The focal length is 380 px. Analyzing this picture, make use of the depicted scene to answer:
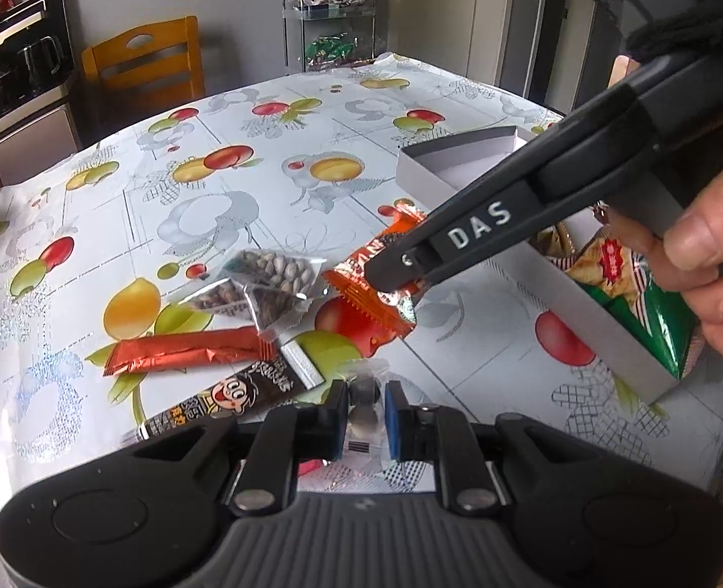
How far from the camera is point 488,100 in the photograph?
20.84 inches

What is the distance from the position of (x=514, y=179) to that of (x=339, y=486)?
0.166 meters

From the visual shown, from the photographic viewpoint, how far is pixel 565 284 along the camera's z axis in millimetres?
230

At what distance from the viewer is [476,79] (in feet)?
7.239

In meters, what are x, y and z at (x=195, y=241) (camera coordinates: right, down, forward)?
(-0.145, -0.046, 0.305)

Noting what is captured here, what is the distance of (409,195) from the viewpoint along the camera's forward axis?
1.134 feet

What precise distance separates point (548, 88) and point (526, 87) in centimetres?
84.7

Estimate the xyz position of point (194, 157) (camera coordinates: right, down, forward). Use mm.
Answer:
(-209, -172, 416)

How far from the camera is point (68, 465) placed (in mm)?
164

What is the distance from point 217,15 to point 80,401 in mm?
1465

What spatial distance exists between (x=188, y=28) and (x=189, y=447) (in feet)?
4.664

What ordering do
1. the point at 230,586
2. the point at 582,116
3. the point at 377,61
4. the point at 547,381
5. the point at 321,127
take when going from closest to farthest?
the point at 230,586, the point at 582,116, the point at 547,381, the point at 321,127, the point at 377,61

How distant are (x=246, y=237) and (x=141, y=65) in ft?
4.117

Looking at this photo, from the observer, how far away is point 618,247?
8.32 inches

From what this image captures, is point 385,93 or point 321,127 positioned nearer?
point 321,127

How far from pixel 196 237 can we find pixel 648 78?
0.332 metres

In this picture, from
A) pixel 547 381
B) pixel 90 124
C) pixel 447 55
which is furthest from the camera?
pixel 447 55

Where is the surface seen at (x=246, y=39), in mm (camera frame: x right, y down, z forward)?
(-458, -1015, 1195)

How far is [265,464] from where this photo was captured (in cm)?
7.1

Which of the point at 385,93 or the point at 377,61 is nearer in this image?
the point at 385,93

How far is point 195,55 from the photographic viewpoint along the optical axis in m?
1.042

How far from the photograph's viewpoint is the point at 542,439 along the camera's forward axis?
3.11 inches

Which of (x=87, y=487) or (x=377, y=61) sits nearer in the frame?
(x=87, y=487)
